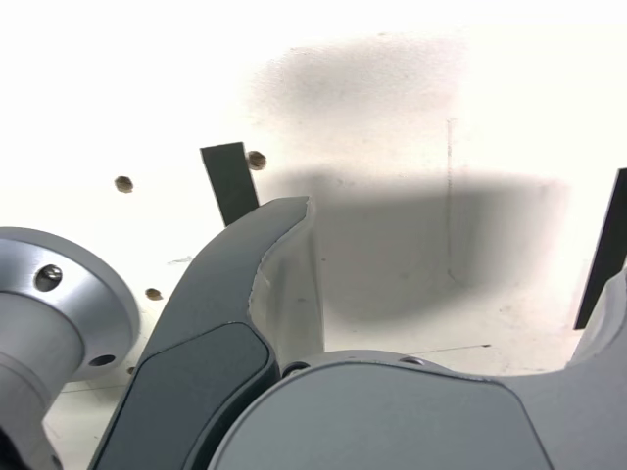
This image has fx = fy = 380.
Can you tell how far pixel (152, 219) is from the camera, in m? approx. 0.189 metres
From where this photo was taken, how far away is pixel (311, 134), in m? approx. 0.168 metres
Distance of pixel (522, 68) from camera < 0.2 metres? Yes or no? yes
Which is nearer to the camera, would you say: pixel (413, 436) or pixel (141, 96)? pixel (413, 436)
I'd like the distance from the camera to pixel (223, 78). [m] approx. 0.156 metres
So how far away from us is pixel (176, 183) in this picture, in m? approx. 0.180 metres
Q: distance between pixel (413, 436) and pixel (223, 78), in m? approx. 0.148 metres
